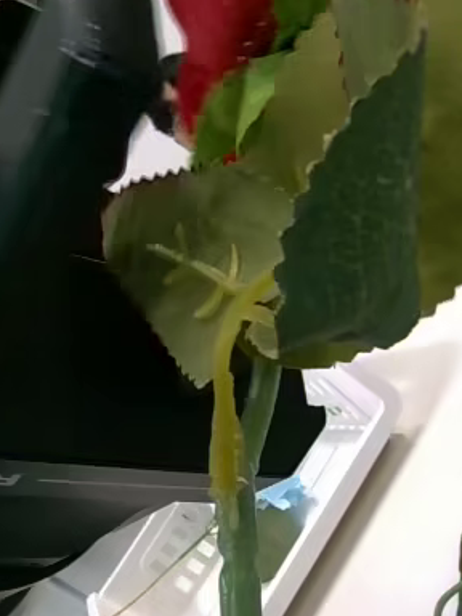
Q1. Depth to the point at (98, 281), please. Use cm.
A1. 12.7 cm

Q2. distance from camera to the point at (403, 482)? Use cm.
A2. 55.6 cm

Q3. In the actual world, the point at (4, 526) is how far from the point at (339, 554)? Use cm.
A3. 48.4 cm

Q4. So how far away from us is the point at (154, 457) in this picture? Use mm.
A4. 118 mm

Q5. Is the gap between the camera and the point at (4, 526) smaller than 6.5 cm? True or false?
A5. False

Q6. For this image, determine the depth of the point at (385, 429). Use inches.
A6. 23.3 in

